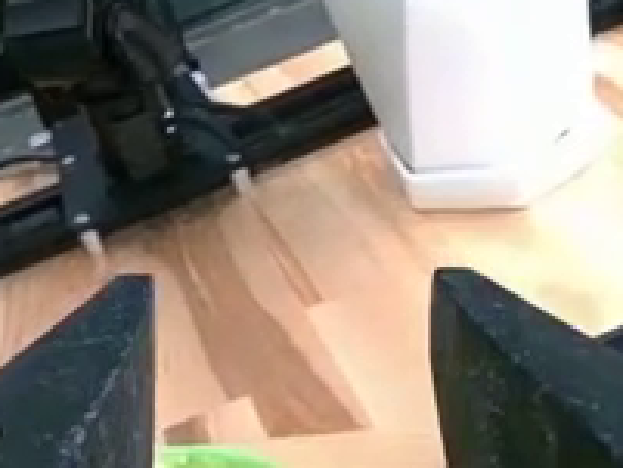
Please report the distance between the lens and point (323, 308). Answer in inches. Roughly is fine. 21 in.
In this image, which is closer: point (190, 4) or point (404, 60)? Point (404, 60).
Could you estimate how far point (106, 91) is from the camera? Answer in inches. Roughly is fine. 25 in.
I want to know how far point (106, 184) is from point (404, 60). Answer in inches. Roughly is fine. 10 in.
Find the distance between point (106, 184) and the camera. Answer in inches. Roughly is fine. 27 in.
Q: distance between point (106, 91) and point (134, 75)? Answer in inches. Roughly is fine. 1 in.
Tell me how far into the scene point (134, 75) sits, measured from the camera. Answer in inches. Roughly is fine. 25 in.
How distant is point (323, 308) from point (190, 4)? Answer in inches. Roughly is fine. 121 in.
